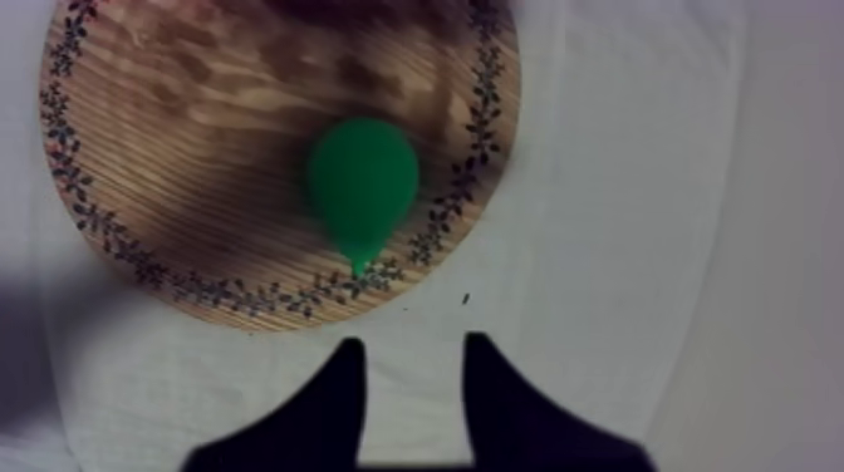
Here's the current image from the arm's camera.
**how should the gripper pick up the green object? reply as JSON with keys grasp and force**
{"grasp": "close around the wide rounded part, not the narrow tip", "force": "gentle, in case it is soft"}

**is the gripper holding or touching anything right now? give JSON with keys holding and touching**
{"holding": null, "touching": null}

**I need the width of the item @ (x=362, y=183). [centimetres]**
About 6.1 cm

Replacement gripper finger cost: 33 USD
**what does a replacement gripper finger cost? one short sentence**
A replacement gripper finger costs 33 USD.

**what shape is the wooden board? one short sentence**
The wooden board is round.

